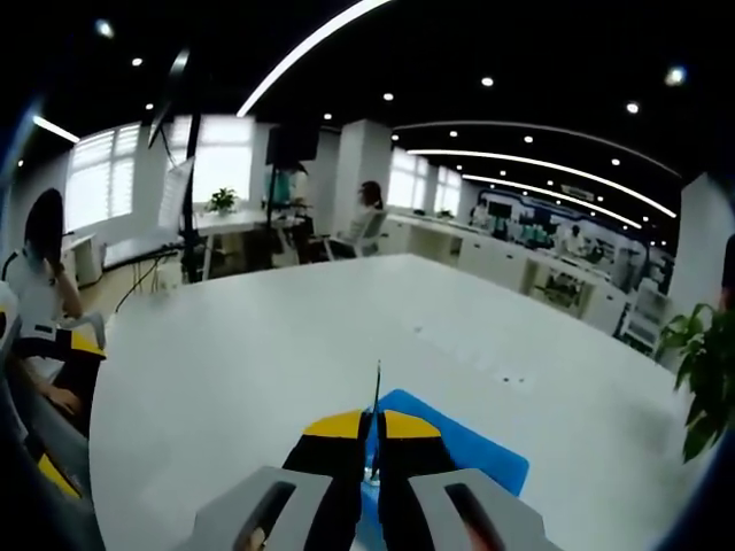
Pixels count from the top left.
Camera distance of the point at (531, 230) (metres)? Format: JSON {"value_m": 4.25}
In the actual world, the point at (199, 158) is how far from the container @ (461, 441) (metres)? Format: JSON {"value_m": 4.91}
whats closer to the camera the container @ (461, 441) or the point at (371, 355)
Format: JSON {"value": "container @ (461, 441)"}
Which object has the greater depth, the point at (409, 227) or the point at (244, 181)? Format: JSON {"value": "point at (244, 181)"}
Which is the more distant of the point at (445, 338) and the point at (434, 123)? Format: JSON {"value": "point at (434, 123)"}
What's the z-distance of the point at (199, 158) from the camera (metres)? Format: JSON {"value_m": 3.01}
